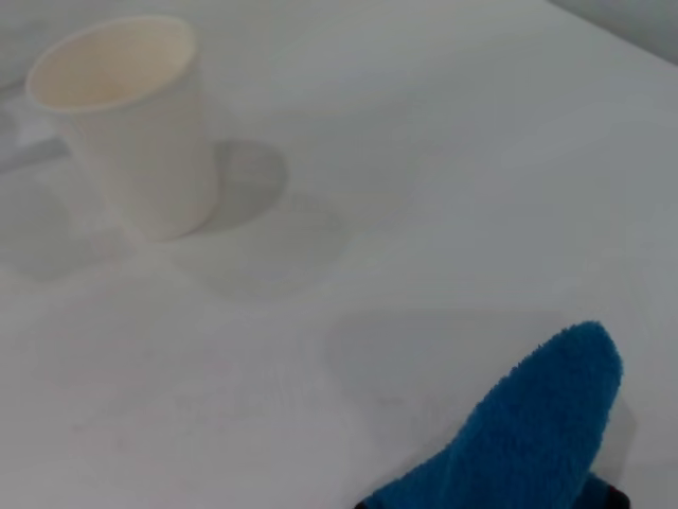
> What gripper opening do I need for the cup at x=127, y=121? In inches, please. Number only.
2.3
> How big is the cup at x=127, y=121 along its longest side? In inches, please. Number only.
3.6
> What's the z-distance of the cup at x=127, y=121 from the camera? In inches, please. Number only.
10.3
